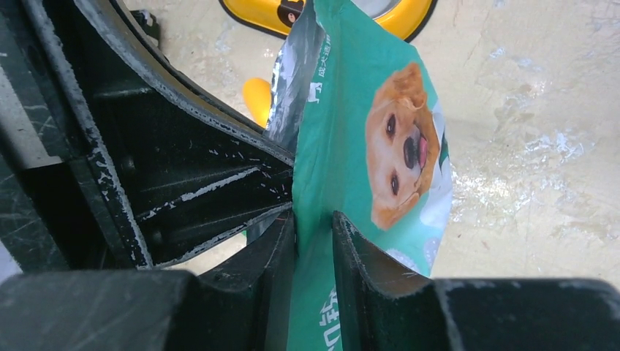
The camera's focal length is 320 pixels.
the golden dog at (x=401, y=134) side relative to gripper (left/right) - Right
side offset from the fingertips to the bag at (x=352, y=80) - 1.9 cm right
forward reach from the jaw tips to the bag at (x=352, y=80) - 5.7 cm
